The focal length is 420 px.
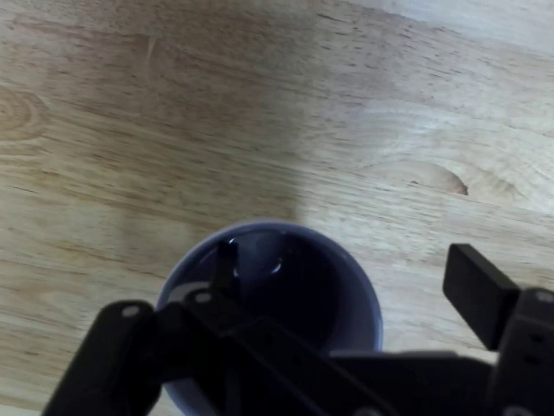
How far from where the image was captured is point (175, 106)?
0.886ft

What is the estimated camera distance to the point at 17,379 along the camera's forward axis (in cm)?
27.8

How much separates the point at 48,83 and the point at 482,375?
278 mm

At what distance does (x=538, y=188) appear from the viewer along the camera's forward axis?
0.960ft

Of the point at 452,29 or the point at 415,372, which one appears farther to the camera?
the point at 452,29

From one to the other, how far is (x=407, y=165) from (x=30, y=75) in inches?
9.75

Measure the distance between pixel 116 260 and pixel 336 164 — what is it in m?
0.158

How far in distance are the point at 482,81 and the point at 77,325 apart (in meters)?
0.313

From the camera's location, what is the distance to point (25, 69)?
261 mm

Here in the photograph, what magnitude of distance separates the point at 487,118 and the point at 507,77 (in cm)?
3.0

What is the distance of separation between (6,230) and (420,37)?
296 millimetres

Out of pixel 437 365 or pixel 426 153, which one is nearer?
pixel 437 365

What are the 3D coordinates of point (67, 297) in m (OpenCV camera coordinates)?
(-0.138, 0.059, 0.275)

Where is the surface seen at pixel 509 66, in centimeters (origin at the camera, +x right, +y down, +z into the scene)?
(15.3, -9.3, 28.4)

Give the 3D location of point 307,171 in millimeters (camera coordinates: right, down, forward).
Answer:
(20, -24, 280)

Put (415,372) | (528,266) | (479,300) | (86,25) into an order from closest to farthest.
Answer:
1. (415,372)
2. (479,300)
3. (86,25)
4. (528,266)

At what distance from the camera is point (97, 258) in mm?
274

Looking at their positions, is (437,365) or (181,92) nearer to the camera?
(437,365)

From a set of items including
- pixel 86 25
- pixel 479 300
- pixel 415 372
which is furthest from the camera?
pixel 86 25

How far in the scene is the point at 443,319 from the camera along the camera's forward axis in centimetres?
29.5

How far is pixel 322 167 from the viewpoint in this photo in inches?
11.02

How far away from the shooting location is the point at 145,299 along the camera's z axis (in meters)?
0.279

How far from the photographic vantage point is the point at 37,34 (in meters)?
0.260
